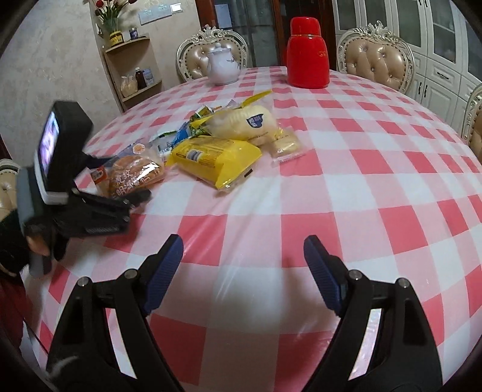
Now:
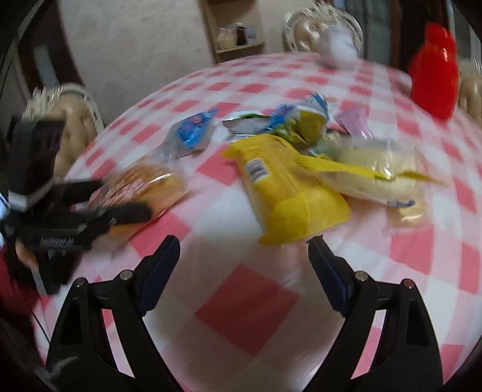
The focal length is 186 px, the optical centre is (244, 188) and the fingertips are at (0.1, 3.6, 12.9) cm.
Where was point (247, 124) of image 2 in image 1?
[161, 142]
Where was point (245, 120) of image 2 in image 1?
[161, 140]
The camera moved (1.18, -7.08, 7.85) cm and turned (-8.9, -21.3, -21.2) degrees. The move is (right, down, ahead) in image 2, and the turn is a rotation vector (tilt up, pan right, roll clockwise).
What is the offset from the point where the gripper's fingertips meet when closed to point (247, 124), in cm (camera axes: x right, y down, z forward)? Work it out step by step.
Same point in image 1: (161, 142)
Lens distortion: too large to triangulate
Depth by eye ≈ 20.9 cm
Right of the camera ≈ 0.4 cm
Down from the camera ≈ -7.5 cm
Offset = (right, down, depth) − fingertips = (0.4, -7.5, 20.9) − (0.1, 3.6, 12.9) = (0.3, -11.1, 8.0) cm
Is that point where the fingertips would close? no
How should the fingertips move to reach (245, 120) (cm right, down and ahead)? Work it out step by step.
Same point in image 1: (161, 140)
Lens distortion: too large to triangulate
Depth by eye ≈ 20.6 cm
Right of the camera ≈ 0.1 cm
Down from the camera ≈ -7.8 cm
Offset = (right, down, depth) − fingertips = (0.1, -7.8, 20.6) − (0.1, 3.6, 12.9) = (0.0, -11.4, 7.7) cm
Is that point where the fingertips would close? no
